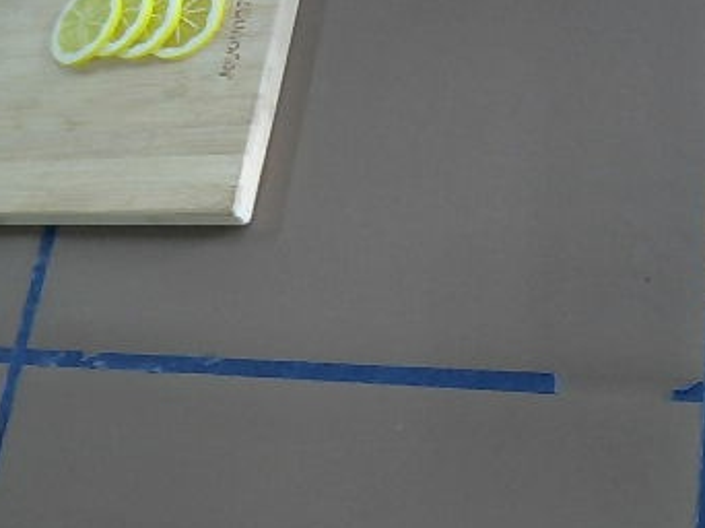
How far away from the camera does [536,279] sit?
1.507 ft

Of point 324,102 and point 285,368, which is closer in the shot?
point 285,368

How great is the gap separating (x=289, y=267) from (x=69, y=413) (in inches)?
5.97

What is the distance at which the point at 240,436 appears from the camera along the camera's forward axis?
0.495 metres

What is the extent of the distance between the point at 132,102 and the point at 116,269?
4.03 inches

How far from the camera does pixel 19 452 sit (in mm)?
549

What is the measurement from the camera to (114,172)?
1.894 feet

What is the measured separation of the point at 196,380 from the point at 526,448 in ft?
0.615

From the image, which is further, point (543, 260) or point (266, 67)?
point (266, 67)

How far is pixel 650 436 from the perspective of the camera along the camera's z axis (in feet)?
1.340

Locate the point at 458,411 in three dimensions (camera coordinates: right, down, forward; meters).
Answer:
(0.051, 0.070, 0.450)

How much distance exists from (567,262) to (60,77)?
1.157 ft

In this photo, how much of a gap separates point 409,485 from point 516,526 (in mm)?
56

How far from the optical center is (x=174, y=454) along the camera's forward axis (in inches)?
19.92

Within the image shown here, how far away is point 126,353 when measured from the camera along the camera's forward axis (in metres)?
0.544

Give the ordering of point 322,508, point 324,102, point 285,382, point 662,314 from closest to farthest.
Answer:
point 662,314 < point 322,508 < point 285,382 < point 324,102

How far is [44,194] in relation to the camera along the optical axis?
1.948 ft

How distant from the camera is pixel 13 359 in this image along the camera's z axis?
57.7 centimetres

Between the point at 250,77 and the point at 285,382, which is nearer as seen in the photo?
the point at 285,382

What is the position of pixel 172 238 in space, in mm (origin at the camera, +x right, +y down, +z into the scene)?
(-103, -14, 562)

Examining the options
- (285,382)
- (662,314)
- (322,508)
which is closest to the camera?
(662,314)

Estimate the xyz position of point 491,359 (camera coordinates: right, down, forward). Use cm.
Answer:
(6.7, 4.6, 45.3)

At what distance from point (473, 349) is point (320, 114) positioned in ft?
0.573
